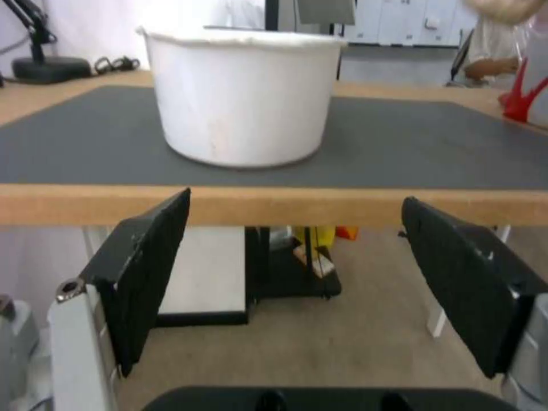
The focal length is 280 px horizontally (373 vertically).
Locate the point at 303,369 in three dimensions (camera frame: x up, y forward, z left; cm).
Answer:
(-46.1, 104.7, -11.4)

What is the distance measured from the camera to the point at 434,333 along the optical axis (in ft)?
3.854

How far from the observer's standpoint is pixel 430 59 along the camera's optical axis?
302.9 cm

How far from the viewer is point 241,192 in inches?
10.35

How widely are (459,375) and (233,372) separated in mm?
859

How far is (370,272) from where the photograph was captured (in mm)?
1491

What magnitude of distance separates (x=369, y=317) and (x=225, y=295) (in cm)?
64.5

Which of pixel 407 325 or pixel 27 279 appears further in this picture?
pixel 407 325

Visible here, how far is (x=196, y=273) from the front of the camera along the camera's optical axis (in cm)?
109.2

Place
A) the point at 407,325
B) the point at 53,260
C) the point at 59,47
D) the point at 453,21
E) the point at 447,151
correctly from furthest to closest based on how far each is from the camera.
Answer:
the point at 453,21 → the point at 407,325 → the point at 53,260 → the point at 59,47 → the point at 447,151

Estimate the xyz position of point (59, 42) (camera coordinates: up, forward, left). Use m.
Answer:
(0.346, 0.772, 0.603)

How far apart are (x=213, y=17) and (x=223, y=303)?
792 mm

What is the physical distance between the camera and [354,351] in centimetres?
111.2

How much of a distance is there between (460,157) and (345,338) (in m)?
0.922

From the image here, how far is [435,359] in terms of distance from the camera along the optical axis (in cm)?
109.7

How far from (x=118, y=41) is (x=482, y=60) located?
204.8cm

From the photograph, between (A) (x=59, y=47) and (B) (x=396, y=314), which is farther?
(B) (x=396, y=314)

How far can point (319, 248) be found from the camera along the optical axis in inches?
58.54

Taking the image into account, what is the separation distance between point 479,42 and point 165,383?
7.611ft

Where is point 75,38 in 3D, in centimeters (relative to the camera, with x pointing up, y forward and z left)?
(35.6, 77.4, 56.0)

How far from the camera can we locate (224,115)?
258 millimetres

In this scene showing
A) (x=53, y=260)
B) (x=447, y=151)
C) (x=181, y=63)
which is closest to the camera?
(x=181, y=63)

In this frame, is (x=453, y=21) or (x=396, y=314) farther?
(x=453, y=21)
